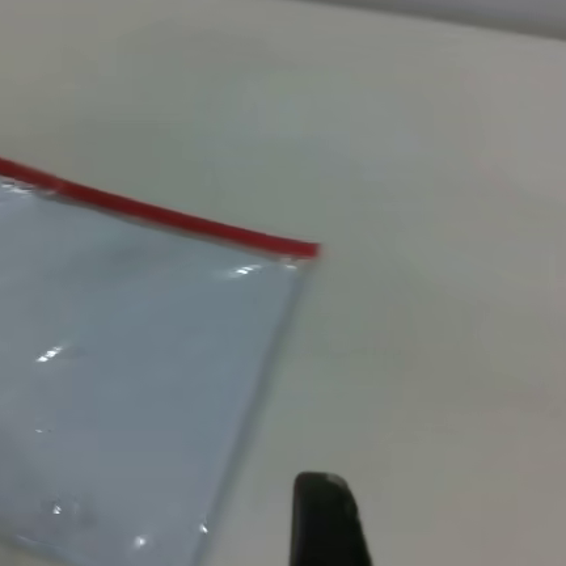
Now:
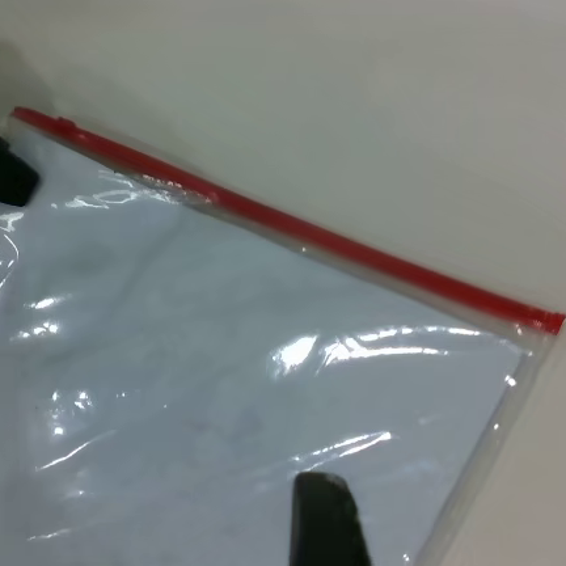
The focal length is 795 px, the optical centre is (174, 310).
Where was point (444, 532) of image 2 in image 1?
[255, 398]
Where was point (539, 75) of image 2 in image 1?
[281, 93]
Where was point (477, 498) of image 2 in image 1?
[274, 372]
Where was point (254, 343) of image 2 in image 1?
[104, 289]
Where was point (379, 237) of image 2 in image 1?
[187, 206]
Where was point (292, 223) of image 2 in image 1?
[123, 201]
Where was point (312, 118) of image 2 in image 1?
[128, 127]
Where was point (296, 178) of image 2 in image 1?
[121, 170]
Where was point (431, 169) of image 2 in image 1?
[218, 158]
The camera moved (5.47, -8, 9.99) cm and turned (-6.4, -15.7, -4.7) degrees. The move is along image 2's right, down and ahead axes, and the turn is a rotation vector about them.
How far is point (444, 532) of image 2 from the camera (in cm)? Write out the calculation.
Match in image 1: (255, 398)
Lens distortion: small
Corrected for the turn = (255, 398) rotated by (6.4, 15.7, 4.7) degrees = (482, 327)
Shift in y = 327 - 532 = -205 px
Pixels from centre = 327 - 310 = 17 px
Depth = (focal length * move down - pixels from centre * move ahead) / shift = (795 * (-8) - 17 * 9.99) / (-205) = (-6360 - 169.83) / (-205) = -6529.83 / (-205) = 31.9 cm
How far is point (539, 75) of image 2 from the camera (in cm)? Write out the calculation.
Match in image 1: (281, 93)
Lens distortion: small
Corrected for the turn = (281, 93) rotated by (6.4, 15.7, 4.7) degrees = (551, -9)
Shift in y = -9 - 75 = -84 px
Pixels from centre = -9 - 310 = -319 px
Depth = (focal length * move down - pixels from centre * move ahead) / shift = (795 * (-8) - (-319) * 9.99) / (-84) = (-6360 - (-3186.81)) / (-84) = -3173.19 / (-84) = 37.8 cm
